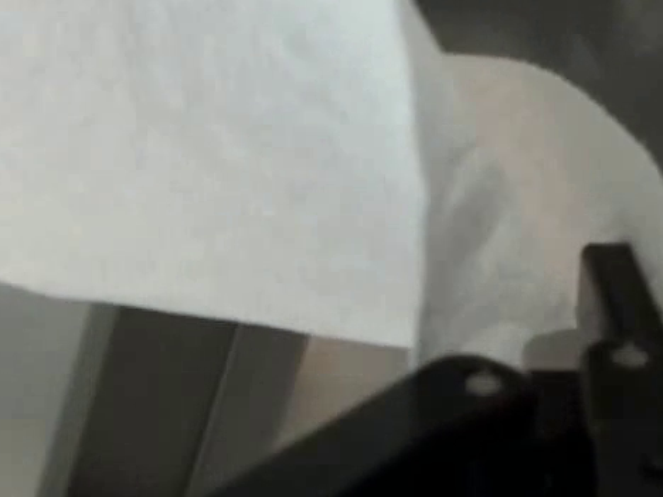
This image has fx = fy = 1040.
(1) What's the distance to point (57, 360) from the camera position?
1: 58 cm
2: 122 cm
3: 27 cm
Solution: 3
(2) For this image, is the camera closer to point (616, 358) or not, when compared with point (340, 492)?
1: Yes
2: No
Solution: 2
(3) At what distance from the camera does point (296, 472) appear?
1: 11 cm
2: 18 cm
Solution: 1
